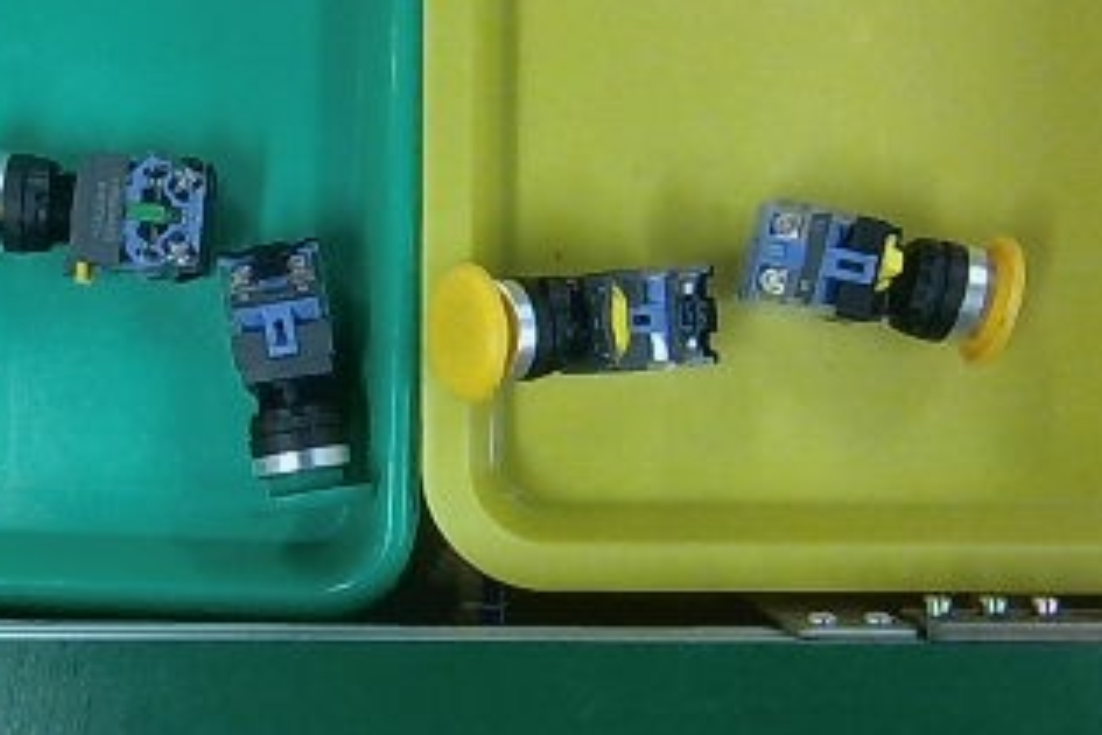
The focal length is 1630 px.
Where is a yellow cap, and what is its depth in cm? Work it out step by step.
Position in the image: (470, 313)
Edge pixels: (472, 264), (472, 400)
Size in pixels = 400 - 264 = 136 px
Physical size ~ 3.8 cm
Distance = focal length * physical size / size in pixels = 1630 * 3.8 / 136 = 45.5 cm
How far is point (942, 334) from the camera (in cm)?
46.8
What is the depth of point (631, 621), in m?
0.498
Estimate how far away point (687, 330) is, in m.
0.462
